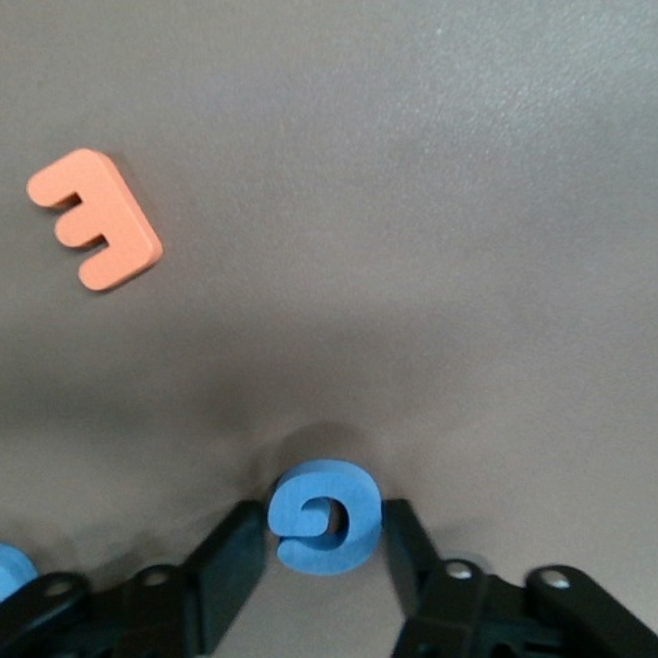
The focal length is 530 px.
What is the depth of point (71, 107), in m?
0.131
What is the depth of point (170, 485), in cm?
14.9
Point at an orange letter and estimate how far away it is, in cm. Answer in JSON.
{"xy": [106, 213], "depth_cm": 12.9}
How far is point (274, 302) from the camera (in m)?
0.140
